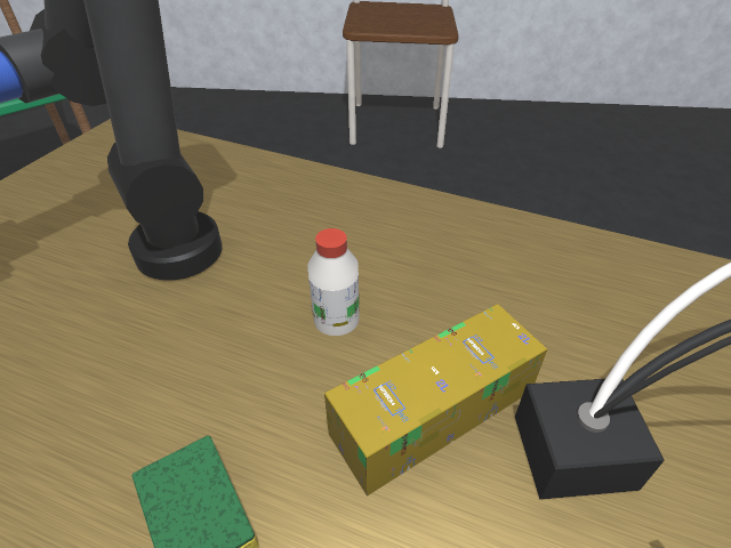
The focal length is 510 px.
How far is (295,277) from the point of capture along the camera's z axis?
0.621 meters

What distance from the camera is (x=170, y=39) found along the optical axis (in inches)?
97.17

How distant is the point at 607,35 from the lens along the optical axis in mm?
2309

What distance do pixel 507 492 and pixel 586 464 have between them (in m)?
0.076

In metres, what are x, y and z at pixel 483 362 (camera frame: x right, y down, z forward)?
(0.104, 0.078, 0.441)

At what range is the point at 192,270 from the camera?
61.4 cm

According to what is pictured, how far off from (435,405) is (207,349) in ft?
0.852

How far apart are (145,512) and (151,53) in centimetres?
39.1

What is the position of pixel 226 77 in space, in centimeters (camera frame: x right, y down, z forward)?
(-68.5, -97.7, 257.4)

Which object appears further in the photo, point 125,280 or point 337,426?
point 125,280

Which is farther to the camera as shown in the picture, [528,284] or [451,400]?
[528,284]

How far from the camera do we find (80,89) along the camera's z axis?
0.538 meters

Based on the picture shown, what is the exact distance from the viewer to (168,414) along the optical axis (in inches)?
19.16

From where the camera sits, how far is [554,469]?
15.07 inches

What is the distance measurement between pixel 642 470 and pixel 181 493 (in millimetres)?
365

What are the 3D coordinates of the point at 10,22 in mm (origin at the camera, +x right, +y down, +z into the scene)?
(-1106, -788, 1667)

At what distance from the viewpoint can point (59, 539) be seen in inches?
16.08

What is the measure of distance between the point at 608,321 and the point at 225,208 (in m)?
0.520

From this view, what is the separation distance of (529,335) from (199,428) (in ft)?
1.035

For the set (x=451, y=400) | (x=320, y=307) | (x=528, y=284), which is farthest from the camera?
(x=528, y=284)

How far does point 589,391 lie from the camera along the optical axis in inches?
16.90

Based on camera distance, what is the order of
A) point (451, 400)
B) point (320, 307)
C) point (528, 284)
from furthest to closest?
1. point (528, 284)
2. point (320, 307)
3. point (451, 400)

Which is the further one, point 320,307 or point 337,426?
point 320,307
